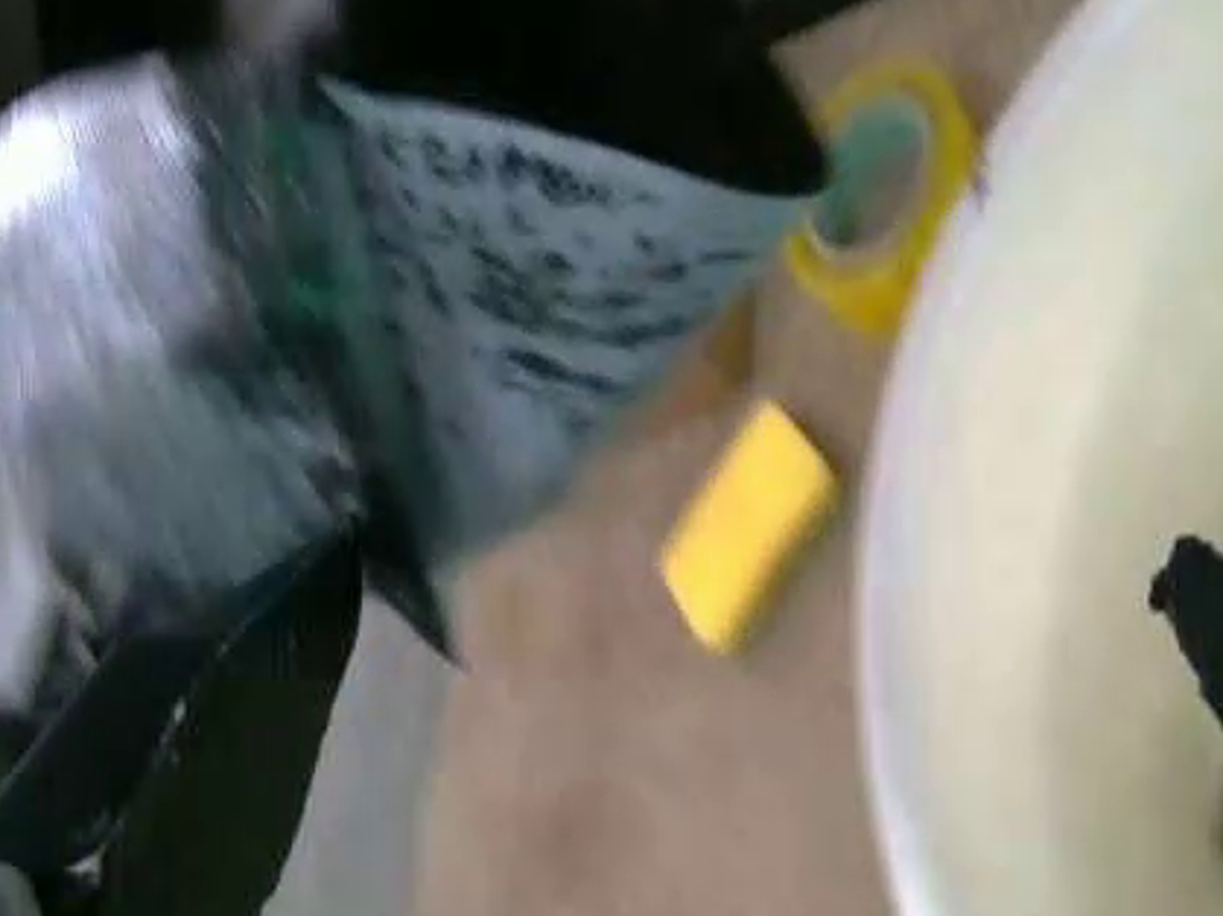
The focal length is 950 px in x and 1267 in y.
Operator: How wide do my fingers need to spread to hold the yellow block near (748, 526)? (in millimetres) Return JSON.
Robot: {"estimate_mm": 71}
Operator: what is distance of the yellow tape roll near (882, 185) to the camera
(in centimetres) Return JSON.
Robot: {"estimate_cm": 57.7}
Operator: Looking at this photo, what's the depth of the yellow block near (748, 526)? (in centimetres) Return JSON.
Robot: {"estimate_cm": 56.5}
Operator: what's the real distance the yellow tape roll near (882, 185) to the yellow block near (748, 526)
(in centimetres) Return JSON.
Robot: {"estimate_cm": 17.7}
